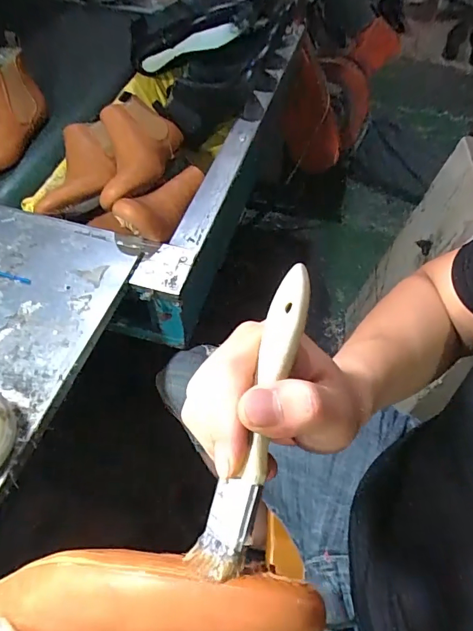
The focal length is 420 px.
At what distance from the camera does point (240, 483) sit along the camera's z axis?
0.640 feet

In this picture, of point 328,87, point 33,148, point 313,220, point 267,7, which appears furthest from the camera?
point 313,220

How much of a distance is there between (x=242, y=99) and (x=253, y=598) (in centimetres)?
97.8

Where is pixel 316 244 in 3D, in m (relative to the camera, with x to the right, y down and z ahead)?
(0.334, -0.298, 1.767)

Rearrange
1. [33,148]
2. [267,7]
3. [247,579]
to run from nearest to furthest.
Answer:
[247,579] < [33,148] < [267,7]

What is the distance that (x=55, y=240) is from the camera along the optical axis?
0.587m

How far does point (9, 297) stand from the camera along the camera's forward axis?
514mm

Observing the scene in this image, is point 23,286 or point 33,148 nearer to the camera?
point 23,286

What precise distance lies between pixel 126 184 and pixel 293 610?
554 mm

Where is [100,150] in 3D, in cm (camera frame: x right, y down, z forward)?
(-23.3, -28.4, 72.7)

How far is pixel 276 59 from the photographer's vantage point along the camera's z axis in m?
1.060

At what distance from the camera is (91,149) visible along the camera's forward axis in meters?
0.729

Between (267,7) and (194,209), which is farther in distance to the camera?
(267,7)

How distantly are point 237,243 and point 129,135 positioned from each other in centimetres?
97.4

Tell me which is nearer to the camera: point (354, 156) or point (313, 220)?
point (313, 220)

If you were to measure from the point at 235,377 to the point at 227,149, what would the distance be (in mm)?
651

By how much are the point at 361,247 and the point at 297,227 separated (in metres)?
0.314

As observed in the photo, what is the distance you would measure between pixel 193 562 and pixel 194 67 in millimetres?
1037

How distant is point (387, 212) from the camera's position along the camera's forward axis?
6.030 feet

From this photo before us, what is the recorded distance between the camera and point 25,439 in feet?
1.353

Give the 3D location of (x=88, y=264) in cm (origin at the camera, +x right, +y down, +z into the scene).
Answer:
(-19.5, -6.7, 55.6)

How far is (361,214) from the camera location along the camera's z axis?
5.822 feet

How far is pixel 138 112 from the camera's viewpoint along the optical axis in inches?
28.21
